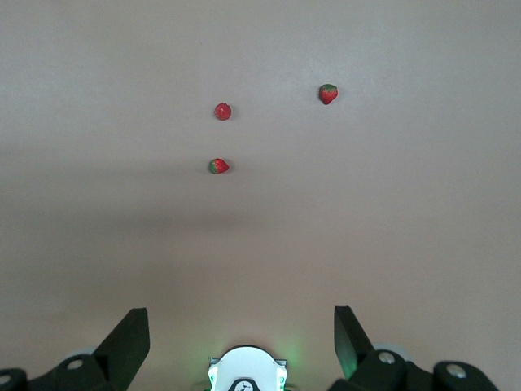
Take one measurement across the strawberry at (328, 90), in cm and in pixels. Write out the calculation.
Real span ≈ 3.5 cm
Opposite edges: (321, 99), (334, 85)
Apparent span = sqrt((334 - 321)^2 + (99 - 85)^2) = 19 px
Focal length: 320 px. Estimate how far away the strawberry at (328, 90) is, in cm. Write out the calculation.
Distance = focal length * real span / apparent span = 320 * 3.5 / 19 = 58.9 cm
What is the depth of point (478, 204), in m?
0.655
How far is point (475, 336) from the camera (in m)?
0.737
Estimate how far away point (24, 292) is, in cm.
73.8
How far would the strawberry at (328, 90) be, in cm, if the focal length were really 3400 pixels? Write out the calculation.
Distance = focal length * real span / apparent span = 3400 * 3.5 / 19 = 626.3 cm
